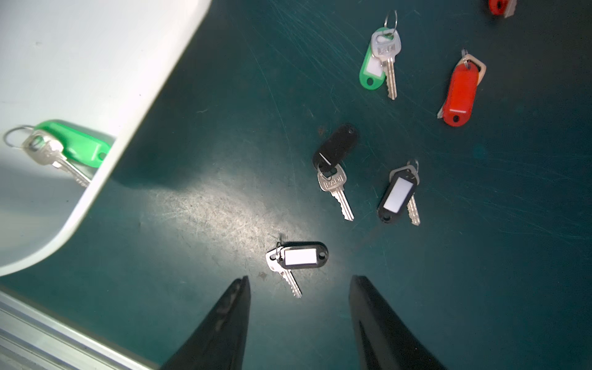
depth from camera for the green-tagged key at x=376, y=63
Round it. 18 centimeters
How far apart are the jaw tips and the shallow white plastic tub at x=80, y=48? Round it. 25 centimeters
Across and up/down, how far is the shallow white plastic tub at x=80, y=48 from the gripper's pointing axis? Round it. left by 18 centimeters, up by 10 centimeters
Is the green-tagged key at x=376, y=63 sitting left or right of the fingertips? right
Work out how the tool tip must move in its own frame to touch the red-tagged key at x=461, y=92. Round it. right by 14 centimeters, up by 7 centimeters, forward by 13 centimeters
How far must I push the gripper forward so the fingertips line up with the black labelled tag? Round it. 9 centimeters
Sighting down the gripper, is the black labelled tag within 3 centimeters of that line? no
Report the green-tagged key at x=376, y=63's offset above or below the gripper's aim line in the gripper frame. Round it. up by 9 centimeters
